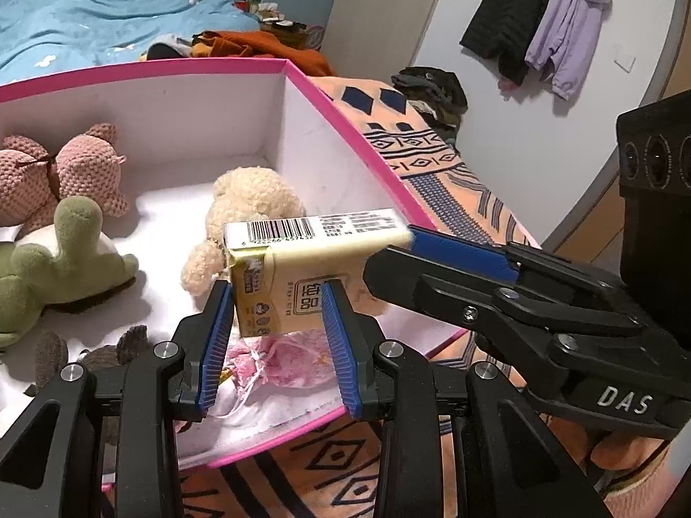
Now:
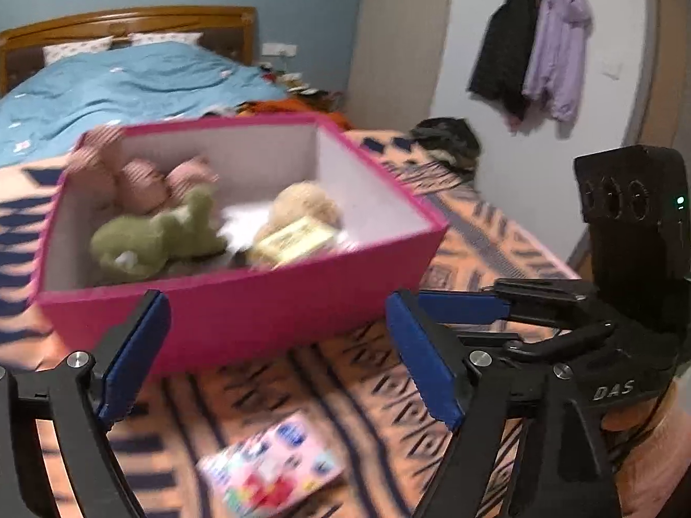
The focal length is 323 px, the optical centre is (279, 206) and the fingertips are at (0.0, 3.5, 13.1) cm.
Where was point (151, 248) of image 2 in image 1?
[12, 303]
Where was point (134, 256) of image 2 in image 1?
out of view
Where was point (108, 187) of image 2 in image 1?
out of view
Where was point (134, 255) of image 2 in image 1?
out of view
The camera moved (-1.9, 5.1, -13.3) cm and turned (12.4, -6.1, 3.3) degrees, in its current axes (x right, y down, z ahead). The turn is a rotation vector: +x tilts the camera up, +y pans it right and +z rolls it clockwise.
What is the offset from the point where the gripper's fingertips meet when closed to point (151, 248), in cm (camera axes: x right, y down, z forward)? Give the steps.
Match in image 1: (12, 303)
Lens distortion: too large to triangulate
Depth ~ 25.6 cm
Right of the camera ~ -10.8 cm
Down from the camera ~ 3.5 cm
From the fingertips = (right, down, depth) - fingertips = (-10.8, 3.5, 25.6) - (0.0, 3.5, 13.1) = (-10.8, 0.0, 12.5) cm
Would the fingertips close on that exact spot? no
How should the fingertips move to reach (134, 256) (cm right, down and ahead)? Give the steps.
Match in image 1: out of view, so can't triangulate
Depth ~ 24.6 cm
Right of the camera ~ -12.0 cm
Down from the camera ~ 4.1 cm
From the fingertips = (right, down, depth) - fingertips = (-12.0, 4.1, 24.6) - (0.0, 3.5, 13.1) = (-12.0, 0.6, 11.5) cm
Would the fingertips close on that exact spot? no
